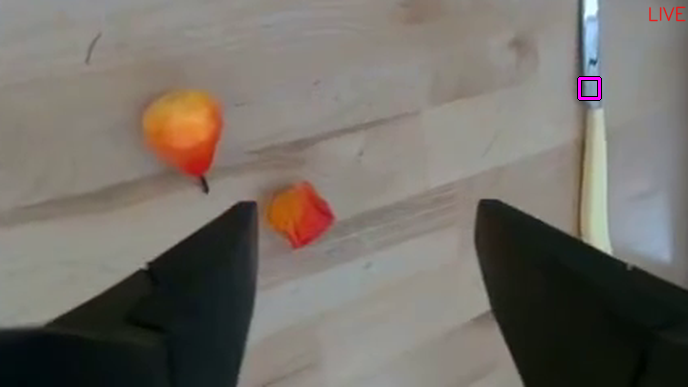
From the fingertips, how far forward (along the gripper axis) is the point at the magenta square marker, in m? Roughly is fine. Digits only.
0.25

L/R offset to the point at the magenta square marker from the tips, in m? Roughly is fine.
0.18 to the right

